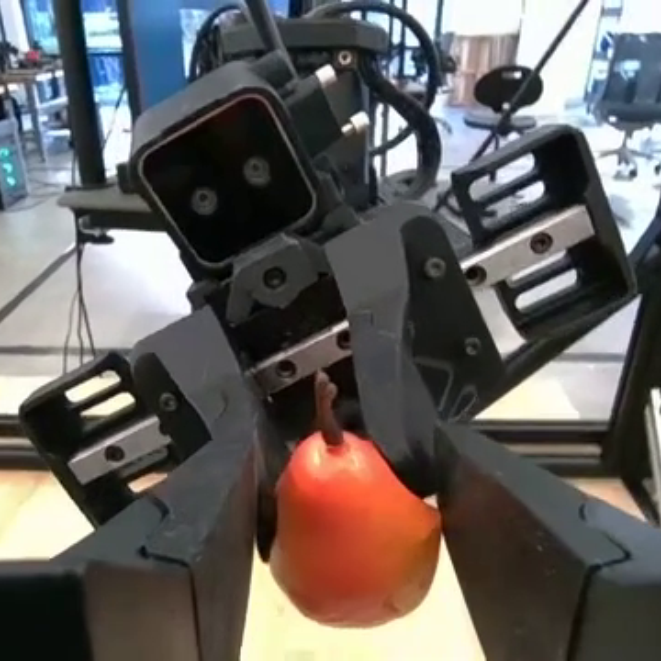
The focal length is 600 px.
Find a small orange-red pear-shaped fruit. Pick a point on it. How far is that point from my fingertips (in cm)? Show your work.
Where the fingertips would meet: at (344, 440), depth ≈ 11.0 cm
Small orange-red pear-shaped fruit: at (353, 533), depth ≈ 9.4 cm
Ahead = object depth - fingertip depth = 9.4 - 11.0 = -1.6 cm
Right of the fingertips ≈ 0.0 cm
Down from the fingertips ≈ 1.2 cm
Distance = √(ahead² + right² + down²) = √((-1.6)² + 0.0² + 1.2²) = 2.0 cm
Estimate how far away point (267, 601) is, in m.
0.47
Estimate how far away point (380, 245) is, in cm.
14.8
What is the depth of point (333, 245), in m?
0.16
